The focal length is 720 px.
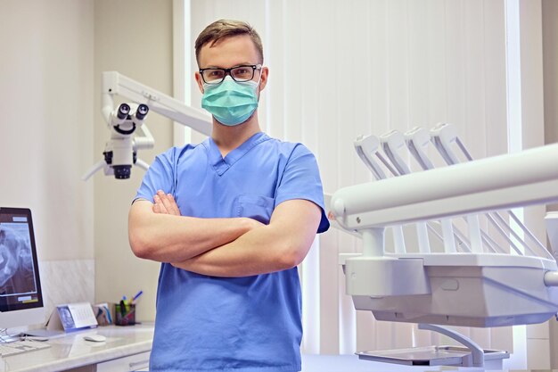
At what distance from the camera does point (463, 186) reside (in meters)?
0.71

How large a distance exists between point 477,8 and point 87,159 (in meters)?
1.90

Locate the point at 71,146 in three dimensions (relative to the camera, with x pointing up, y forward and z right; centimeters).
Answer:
(18, 330, -94)

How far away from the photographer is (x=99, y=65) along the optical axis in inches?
139

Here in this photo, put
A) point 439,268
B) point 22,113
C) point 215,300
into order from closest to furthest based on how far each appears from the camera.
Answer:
point 439,268 → point 215,300 → point 22,113

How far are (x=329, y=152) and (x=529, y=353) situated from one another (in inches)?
46.6

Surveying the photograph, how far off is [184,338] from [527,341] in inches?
79.1

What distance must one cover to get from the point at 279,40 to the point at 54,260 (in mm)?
1398

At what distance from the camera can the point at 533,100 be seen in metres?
3.01

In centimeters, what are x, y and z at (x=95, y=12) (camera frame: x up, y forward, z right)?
(86, 358, -91)

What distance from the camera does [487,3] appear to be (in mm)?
3109

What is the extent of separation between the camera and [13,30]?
2.92 meters

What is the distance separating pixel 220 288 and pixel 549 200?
845 mm

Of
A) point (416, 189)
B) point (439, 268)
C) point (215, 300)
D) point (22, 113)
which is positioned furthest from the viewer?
point (22, 113)

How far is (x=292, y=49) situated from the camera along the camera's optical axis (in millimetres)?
3289

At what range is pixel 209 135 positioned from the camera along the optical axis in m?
3.05

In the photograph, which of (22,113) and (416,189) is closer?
(416,189)

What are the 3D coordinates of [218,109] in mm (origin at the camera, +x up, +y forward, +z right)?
(162, 1532, -127)

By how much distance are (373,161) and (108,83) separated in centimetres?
189

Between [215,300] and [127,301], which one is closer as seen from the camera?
[215,300]

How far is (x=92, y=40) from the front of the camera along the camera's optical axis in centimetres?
356

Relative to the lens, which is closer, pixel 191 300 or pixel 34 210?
pixel 191 300

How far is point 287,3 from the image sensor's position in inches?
131
